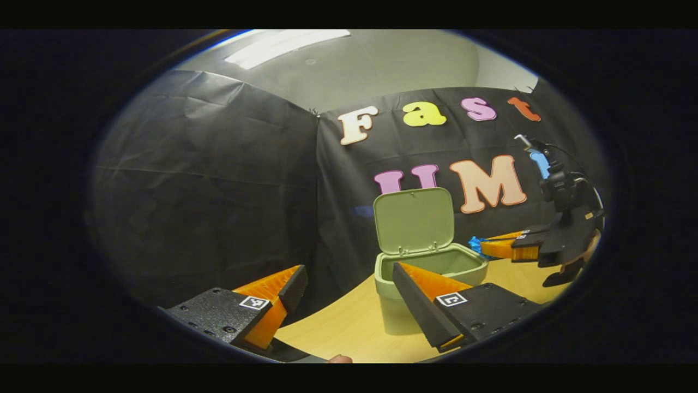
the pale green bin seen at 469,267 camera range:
27.0 centimeters
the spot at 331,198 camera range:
100.5 centimeters
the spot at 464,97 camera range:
66.0 centimeters
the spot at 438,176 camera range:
71.0 centimeters
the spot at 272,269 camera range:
63.6 centimeters
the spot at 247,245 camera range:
57.1 centimeters
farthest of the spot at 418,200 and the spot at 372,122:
the spot at 372,122
